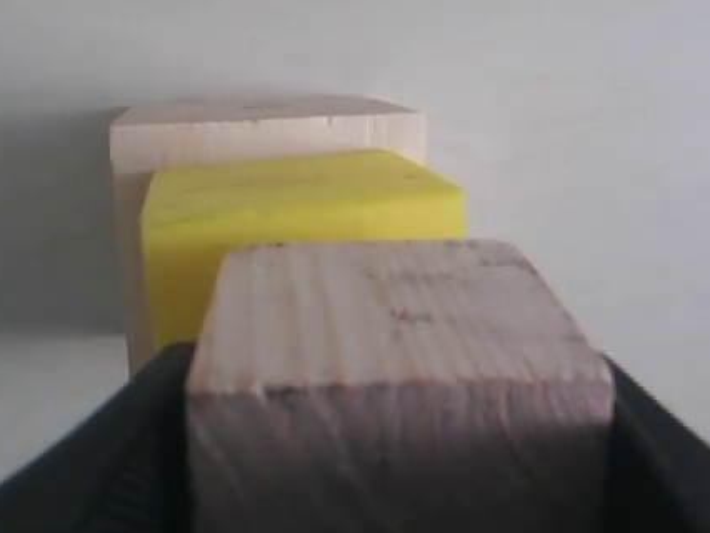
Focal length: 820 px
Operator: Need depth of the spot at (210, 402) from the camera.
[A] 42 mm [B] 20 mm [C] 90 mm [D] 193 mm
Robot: C
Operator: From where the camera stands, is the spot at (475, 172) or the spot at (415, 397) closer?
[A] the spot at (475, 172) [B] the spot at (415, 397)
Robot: B
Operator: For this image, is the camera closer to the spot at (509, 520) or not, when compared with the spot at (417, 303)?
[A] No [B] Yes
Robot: B
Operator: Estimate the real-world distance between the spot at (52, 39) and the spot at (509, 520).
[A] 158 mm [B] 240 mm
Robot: B
